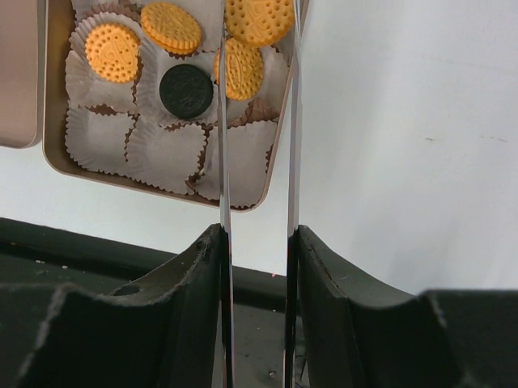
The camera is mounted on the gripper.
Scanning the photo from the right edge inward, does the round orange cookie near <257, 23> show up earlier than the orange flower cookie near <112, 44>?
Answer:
yes
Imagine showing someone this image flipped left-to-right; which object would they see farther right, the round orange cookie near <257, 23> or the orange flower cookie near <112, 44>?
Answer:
the orange flower cookie
